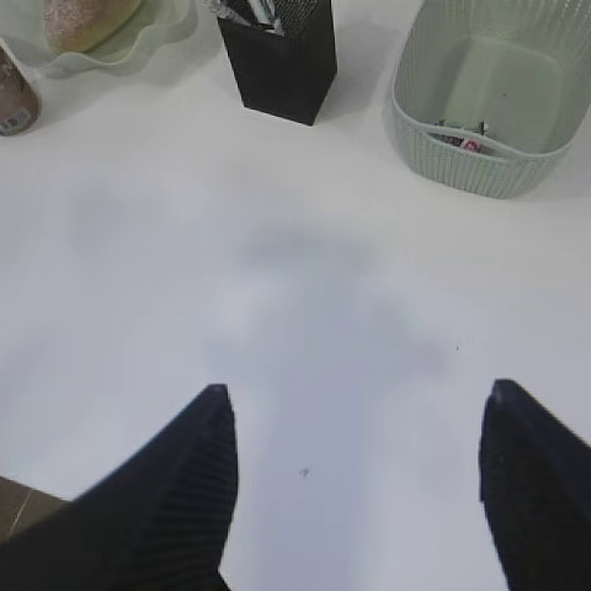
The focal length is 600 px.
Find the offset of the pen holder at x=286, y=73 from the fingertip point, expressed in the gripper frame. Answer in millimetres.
50 left, 14 up and 441 forward
